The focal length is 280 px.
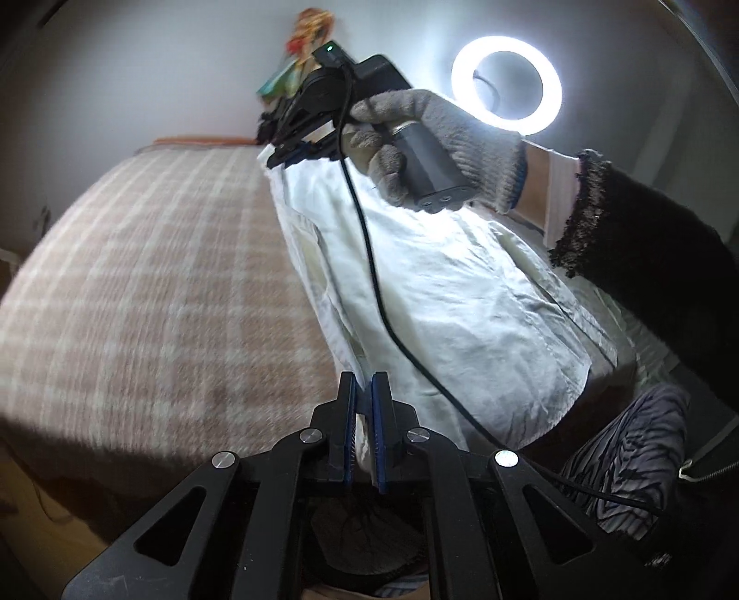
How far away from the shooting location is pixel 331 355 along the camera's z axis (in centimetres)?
20.3

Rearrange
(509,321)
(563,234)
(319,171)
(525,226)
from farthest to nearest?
1. (525,226)
2. (319,171)
3. (509,321)
4. (563,234)

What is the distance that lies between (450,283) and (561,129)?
34.20 inches

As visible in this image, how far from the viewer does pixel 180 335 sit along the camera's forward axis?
0.170 m

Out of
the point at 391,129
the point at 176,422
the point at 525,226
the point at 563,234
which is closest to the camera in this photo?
the point at 176,422

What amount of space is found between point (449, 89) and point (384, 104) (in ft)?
1.919

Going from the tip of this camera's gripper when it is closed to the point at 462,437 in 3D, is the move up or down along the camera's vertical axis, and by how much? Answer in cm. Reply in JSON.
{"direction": "down", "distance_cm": 6.3}

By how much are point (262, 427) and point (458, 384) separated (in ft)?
0.509

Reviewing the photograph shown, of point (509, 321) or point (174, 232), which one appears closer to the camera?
point (174, 232)

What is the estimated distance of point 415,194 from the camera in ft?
0.603

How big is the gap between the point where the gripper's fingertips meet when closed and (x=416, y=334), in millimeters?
122

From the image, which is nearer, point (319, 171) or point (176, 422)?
point (176, 422)

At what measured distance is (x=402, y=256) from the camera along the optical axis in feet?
1.097

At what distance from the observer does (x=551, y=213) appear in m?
0.157

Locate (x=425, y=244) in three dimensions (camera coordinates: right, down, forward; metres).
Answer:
(0.080, -0.081, 0.367)

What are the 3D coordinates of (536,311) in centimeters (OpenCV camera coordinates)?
(25.3, 0.9, 36.8)

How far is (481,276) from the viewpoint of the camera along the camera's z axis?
37.6 centimetres

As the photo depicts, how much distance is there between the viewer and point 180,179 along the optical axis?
322 millimetres

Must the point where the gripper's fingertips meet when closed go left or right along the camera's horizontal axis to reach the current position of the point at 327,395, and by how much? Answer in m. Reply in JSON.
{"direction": "left", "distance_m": 0.024}

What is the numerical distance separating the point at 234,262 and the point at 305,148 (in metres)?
0.138

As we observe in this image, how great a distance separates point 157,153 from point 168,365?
46.9 cm

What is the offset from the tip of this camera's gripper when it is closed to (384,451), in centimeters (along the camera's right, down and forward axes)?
(0.6, 0.7, -5.7)

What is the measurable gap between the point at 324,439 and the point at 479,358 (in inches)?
8.28

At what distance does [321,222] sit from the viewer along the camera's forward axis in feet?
1.081

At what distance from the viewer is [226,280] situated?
22.0 centimetres

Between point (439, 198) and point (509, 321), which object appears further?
point (509, 321)

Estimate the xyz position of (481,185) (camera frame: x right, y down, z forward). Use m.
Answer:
(0.080, -0.082, 0.171)
